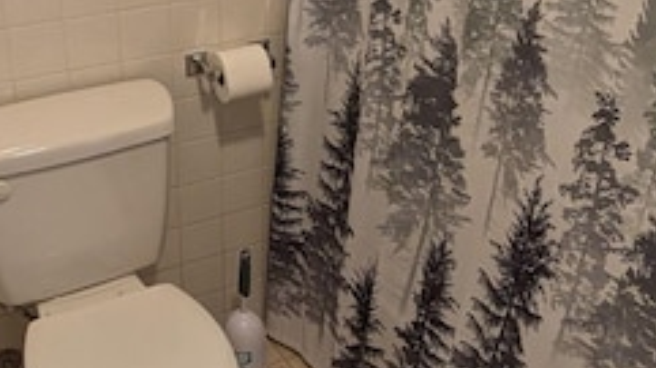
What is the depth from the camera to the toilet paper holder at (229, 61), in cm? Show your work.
Edges: (184, 64), (275, 64)
Physical span across the view ~ 18.1 cm
Span in pixels = 275 - 184 = 91 px
Focal length ~ 870 px
Distance from the camera = focal length * physical span / span in pixels = 870 * 18.1 / 91 = 173.0 cm
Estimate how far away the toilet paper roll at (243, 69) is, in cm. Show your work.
Edges: (207, 79), (273, 66)
Physical span across the view ~ 13.2 cm
Span in pixels = sqrt((273 - 207)**2 + (79 - 66)**2) = 67 px
Distance from the camera = focal length * physical span / span in pixels = 870 * 13.2 / 67 = 171.4 cm
